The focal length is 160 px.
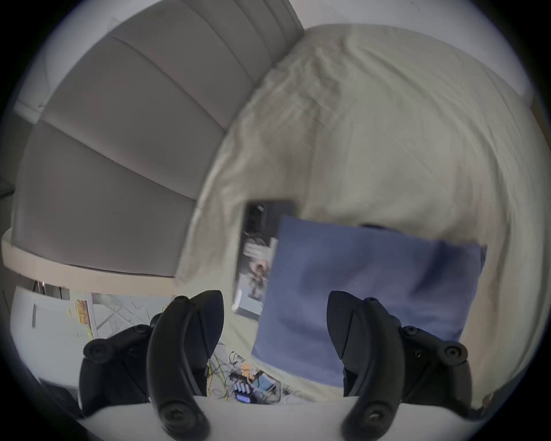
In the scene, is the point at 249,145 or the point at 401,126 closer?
the point at 401,126

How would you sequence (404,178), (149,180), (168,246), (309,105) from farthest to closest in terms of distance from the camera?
(168,246), (309,105), (149,180), (404,178)

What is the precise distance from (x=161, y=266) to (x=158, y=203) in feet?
0.40

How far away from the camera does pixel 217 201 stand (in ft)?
0.89

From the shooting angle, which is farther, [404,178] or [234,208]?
[234,208]

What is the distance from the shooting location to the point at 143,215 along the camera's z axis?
8.33 inches

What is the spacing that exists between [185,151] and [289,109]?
201 millimetres

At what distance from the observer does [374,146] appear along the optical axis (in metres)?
0.17

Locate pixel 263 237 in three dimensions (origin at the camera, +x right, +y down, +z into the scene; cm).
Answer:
(-1.5, 2.0, 20.5)

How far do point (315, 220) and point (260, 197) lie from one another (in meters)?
0.09

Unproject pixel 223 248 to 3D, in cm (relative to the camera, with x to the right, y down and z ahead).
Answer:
(-7.9, 4.1, 23.8)

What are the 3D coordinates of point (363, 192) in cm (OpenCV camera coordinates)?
(10.0, -3.3, 16.8)

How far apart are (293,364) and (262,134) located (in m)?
0.34

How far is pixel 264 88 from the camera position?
30.6cm

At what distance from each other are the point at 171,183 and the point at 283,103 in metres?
0.25

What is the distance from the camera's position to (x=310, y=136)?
8.52 inches

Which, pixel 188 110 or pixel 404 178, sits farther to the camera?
pixel 188 110

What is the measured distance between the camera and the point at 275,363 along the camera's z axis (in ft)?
0.48

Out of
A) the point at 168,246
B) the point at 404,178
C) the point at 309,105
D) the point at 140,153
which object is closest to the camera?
the point at 404,178

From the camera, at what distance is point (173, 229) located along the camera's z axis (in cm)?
26.6

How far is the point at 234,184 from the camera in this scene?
0.851 feet

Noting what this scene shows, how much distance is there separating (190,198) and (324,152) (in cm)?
24.9

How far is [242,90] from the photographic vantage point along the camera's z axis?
0.973ft
